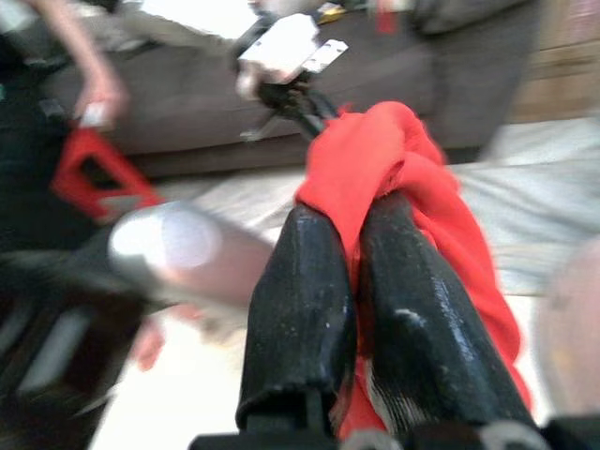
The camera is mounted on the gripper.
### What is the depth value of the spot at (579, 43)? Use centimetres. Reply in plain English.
The camera is 86.0 cm from the spot at (579, 43).

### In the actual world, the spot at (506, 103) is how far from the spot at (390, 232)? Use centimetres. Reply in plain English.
approx 92.1 cm

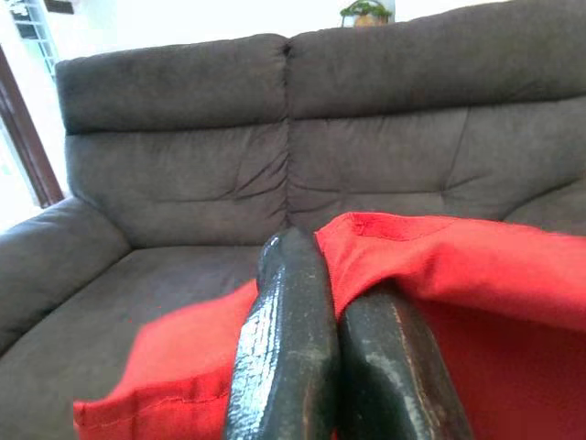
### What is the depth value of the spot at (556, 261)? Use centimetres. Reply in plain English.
The camera is 6.6 cm from the spot at (556, 261).

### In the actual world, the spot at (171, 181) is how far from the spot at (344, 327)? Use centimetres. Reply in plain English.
approx 93.6 cm

